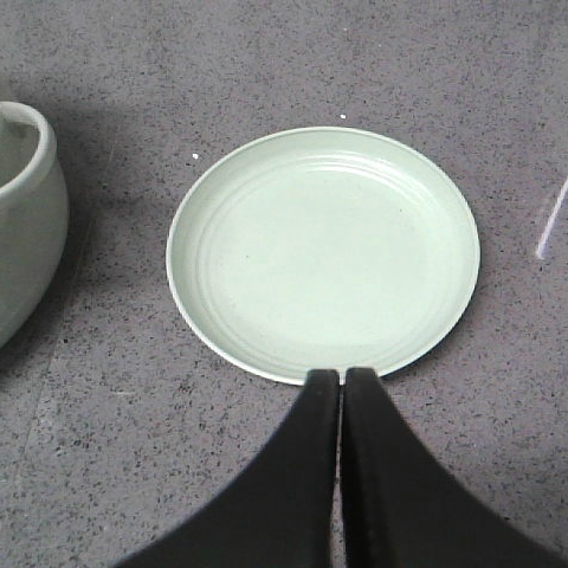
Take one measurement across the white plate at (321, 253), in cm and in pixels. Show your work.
Actual size ≈ 19.2 cm
Endpoints: (167, 271), (477, 236)
Apparent size = √((477 − 167)² + (271 − 236)²) = 312 px
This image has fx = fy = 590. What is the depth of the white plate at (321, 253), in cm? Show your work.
Distance = focal length × actual size ÷ apparent size = 590 × 19.2 ÷ 312 = 36.3 cm
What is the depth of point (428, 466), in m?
0.082
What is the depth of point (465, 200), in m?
0.385
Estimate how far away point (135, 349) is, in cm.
36.1
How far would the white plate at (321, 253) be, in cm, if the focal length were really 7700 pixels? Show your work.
Distance = focal length × actual size ÷ apparent size = 7700 × 19.2 ÷ 312 = 473.8 cm
